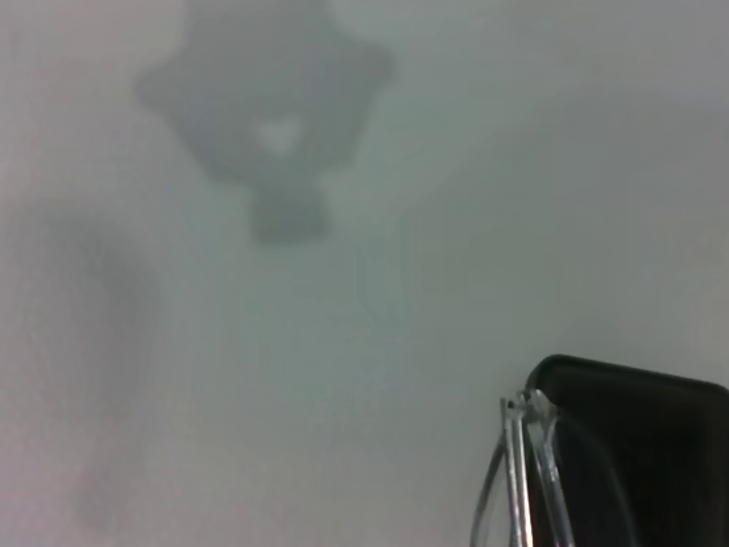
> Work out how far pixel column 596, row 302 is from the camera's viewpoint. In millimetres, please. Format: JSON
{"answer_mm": 277}
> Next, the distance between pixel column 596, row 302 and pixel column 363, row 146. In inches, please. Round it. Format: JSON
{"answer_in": 4}
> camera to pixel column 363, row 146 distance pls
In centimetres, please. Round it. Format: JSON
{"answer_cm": 29}
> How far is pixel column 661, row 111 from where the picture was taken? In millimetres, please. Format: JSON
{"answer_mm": 307}
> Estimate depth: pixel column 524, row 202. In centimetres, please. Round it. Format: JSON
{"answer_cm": 29}
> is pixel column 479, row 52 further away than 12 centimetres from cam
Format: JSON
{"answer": true}
